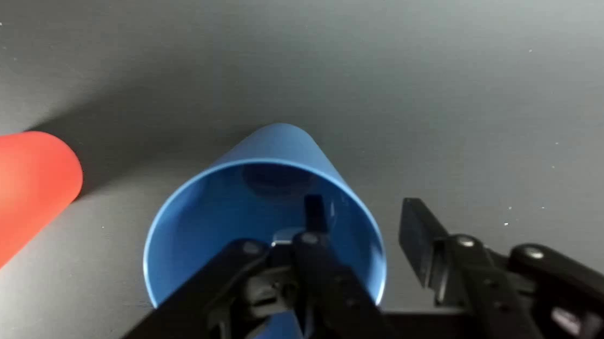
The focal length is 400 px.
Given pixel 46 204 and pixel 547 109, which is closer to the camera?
pixel 46 204

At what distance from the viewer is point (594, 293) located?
4.01 inches

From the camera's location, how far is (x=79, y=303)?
321mm

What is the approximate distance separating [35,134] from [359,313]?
0.896ft

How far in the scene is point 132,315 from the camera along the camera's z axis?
325 mm

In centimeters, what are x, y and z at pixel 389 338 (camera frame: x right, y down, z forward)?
(1.7, 3.2, 7.5)

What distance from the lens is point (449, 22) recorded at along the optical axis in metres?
0.263

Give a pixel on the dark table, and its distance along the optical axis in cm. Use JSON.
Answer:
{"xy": [324, 52], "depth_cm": 26.7}

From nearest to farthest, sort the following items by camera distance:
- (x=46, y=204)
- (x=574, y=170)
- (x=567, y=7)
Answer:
(x=46, y=204), (x=567, y=7), (x=574, y=170)

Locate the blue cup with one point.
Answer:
(248, 214)

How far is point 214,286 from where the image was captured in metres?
0.100

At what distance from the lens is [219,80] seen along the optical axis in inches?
10.67

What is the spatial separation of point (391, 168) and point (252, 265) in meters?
0.198

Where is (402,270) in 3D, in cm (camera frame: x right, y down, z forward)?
(7.9, 8.0, 31.6)

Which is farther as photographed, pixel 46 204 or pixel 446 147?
pixel 446 147

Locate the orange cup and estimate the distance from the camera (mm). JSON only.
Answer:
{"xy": [4, 187], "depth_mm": 203}

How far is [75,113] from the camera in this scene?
0.276 meters

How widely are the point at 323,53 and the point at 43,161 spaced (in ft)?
0.629

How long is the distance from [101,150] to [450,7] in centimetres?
25.8

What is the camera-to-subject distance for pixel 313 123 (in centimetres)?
28.0
